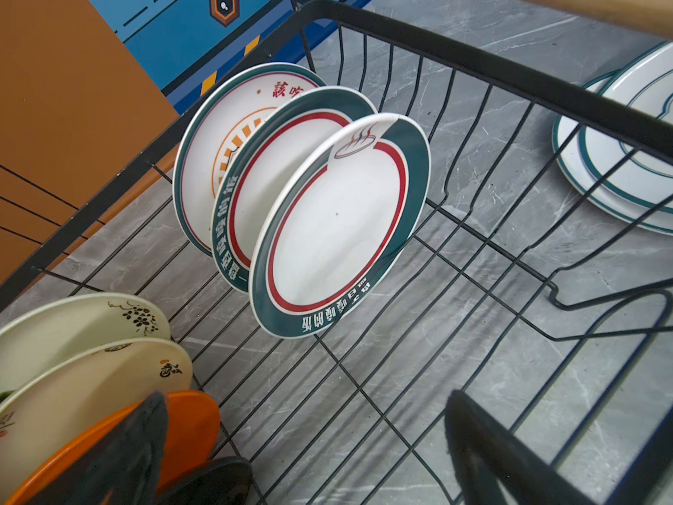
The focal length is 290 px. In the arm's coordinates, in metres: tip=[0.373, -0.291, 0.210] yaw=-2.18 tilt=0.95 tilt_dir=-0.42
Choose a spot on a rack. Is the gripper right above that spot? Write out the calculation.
Rack: pixel (340, 399)
Going straight down, the gripper lands at: (358, 402)
Gap right in the image: about -0.015 m
Gap up in the image: about 0.003 m
Image right, in the arm's axes = (cos(yaw), sin(yaw)) = (cos(-2.18), sin(-2.18)) = (-0.572, -0.820)
Image up, in the arm's axes = (-sin(yaw), cos(yaw)) = (0.820, -0.572)
Move = gap right * image right + gap up * image up = -0.015 * (-0.572, -0.820) + 0.003 * (0.820, -0.572) = (0.011, 0.011) m
Target = tip + move = (0.373, -0.291) + (0.011, 0.011) = (0.384, -0.280) m
Distance to move = sqrt(0.011^2 + 0.011^2) = 0.016 m
Lined up (within 0.02 m)? 0.016 < 0.02, so yes
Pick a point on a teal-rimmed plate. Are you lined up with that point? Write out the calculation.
Teal-rimmed plate: pixel (340, 222)
Going straight down, the gripper lands at: (358, 402)
Gap right in the image: about 0.007 m, after correcting for the viewing angle (in raw pixels, the point is left of the landing spot)
Gap up in the image: about 0.117 m
Image right, in the arm's axes = (cos(yaw), sin(yaw)) = (cos(-2.18), sin(-2.18)) = (-0.572, -0.820)
Image up, in the arm's axes = (-sin(yaw), cos(yaw)) = (0.820, -0.572)
Move = gap right * image right + gap up * image up = 0.007 * (-0.572, -0.820) + 0.117 * (0.820, -0.572) = (0.092, -0.073) m
Target = tip + move = (0.373, -0.291) + (0.092, -0.073) = (0.465, -0.364) m
Distance to move = sqrt(0.092^2 + (-0.073)^2) = 0.117 m
Lined up (within 0.02 m)? 0.117 >= 0.02, so no
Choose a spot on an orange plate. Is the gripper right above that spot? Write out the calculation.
Orange plate: pixel (190, 406)
Going straight down, the gripper lands at: (358, 402)
Gap right in the image: about -0.126 m
Gap up in the image: about -0.001 m
Image right, in the arm's axes = (cos(yaw), sin(yaw)) = (cos(-2.18), sin(-2.18)) = (-0.572, -0.820)
Image up, in the arm's axes = (-sin(yaw), cos(yaw)) = (0.820, -0.572)
Move = gap right * image right + gap up * image up = -0.126 * (-0.572, -0.820) + (-0.001) * (0.820, -0.572) = (0.071, 0.104) m
Target = tip + move = (0.373, -0.291) + (0.071, 0.104) = (0.444, -0.187) m
Distance to move = sqrt(0.071^2 + 0.104^2) = 0.126 m
Lined up (within 0.02 m)? 0.126 >= 0.02, so no
